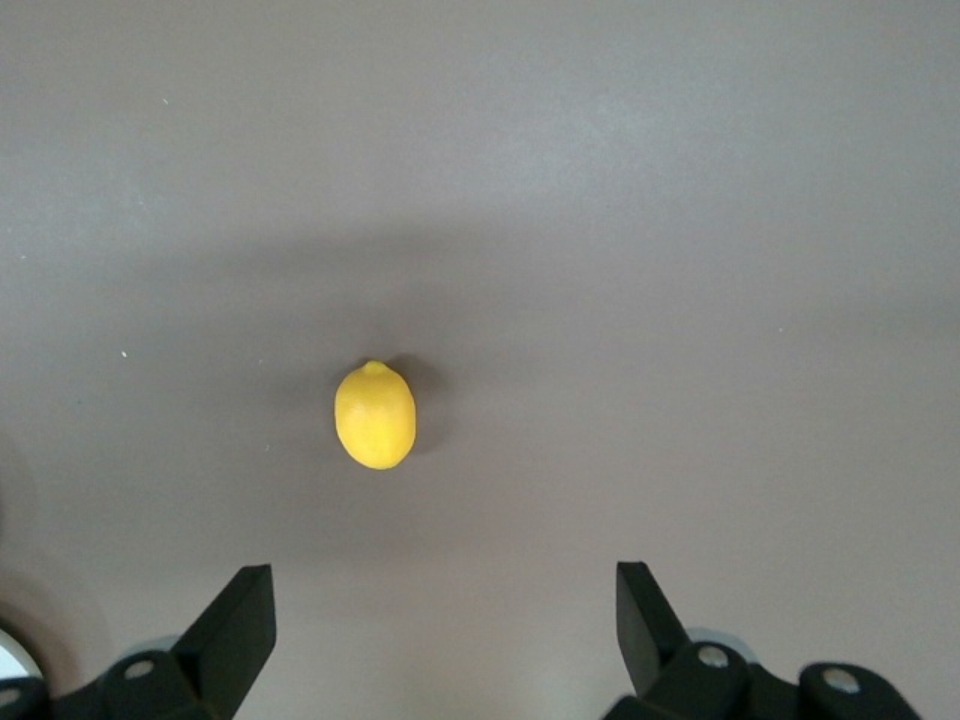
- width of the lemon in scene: 0.063m.
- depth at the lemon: 0.452m.
